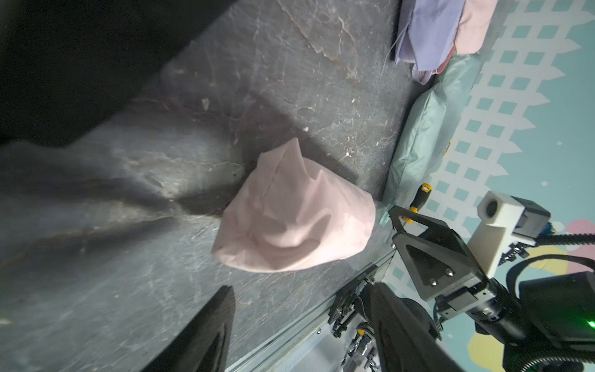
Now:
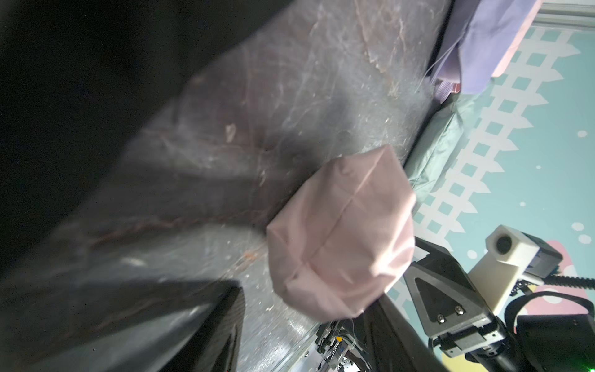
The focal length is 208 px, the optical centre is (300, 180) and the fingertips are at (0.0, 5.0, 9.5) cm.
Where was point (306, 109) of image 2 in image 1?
[262, 89]
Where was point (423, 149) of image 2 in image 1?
[409, 128]
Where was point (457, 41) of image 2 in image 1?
[406, 27]
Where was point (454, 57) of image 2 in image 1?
[407, 41]
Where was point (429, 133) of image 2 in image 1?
[413, 113]
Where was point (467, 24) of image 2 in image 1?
[412, 11]
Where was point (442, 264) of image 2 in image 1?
[440, 236]
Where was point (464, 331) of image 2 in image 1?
[456, 292]
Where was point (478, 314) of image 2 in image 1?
[466, 274]
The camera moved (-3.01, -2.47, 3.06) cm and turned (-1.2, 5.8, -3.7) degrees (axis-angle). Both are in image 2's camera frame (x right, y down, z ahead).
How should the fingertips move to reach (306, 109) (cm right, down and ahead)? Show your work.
Match in image 1: (262, 89)
Lens distortion: small
With the camera's turn undone = (262, 89) rotated by (1.2, -5.8, 3.7) degrees = (246, 79)
Shift in x = 246 − 306 = -60 px
Pixels from centre = 246 − 300 = -54 px
Depth = (focal length × move right − pixels from centre × move ahead) ÷ shift = (208 × (-3.01) − (-54) × 3.06) ÷ (-60) = (-626.08 − (-165.24)) ÷ (-60) = -460.84 ÷ (-60) = 7.7 cm
Right of the camera = (x − centre x) × depth ÷ focal length = (306 − 300) × 7.7 ÷ 208 = 0.2 cm
Down from the camera = (y − centre y) × depth ÷ focal length = (109 − 180) × 7.7 ÷ 208 = -2.6 cm
Offset = (right, down, depth) − fingertips = (0.2, -2.6, 7.7) − (0.0, 5.0, 9.5) = (0.2, -7.6, -1.8) cm
Between the fingers? no
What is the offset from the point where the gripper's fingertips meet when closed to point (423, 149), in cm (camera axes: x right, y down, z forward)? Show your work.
Match in image 1: (409, 128)
Lens distortion: small
With the camera's turn undone = (409, 128) rotated by (1.2, -5.8, 3.7) degrees = (387, 132)
Shift in x = 387 − 423 = -36 px
Pixels from centre = 387 − 300 = 87 px
Depth = (focal length × move right − pixels from centre × move ahead) ÷ shift = (208 × (-3.01) − 87 × 3.06) ÷ (-36) = (-626.08 − 266.22) ÷ (-36) = -892.3 ÷ (-36) = 24.8 cm
Right of the camera ≈ 14.7 cm
Down from the camera ≈ -3.5 cm
Offset = (right, down, depth) − fingertips = (14.7, -3.5, 24.8) − (0.0, 5.0, 9.5) = (14.7, -8.5, 15.3) cm
Between the fingers? no
